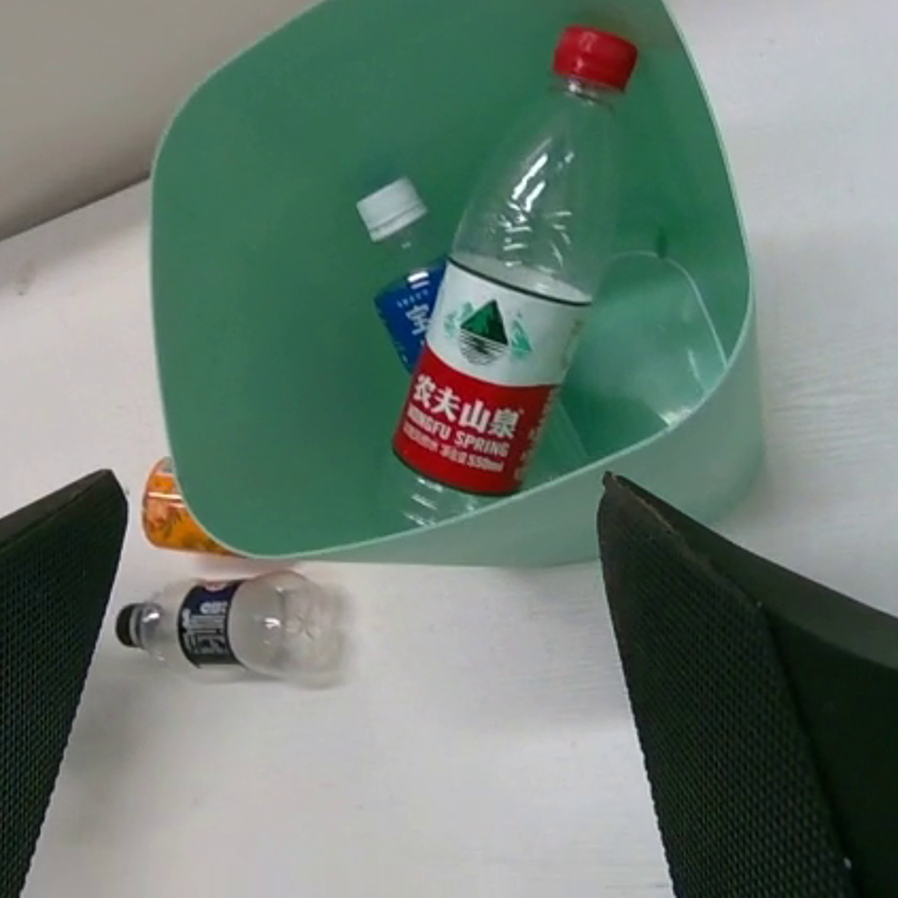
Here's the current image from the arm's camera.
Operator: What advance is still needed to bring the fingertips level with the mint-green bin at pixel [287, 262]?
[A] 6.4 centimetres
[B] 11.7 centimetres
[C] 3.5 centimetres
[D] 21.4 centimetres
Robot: D
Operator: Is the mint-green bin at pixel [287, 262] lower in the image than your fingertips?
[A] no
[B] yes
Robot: A
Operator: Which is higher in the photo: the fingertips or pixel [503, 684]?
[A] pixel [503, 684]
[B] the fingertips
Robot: B
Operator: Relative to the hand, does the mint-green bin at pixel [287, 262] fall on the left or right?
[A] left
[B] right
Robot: A
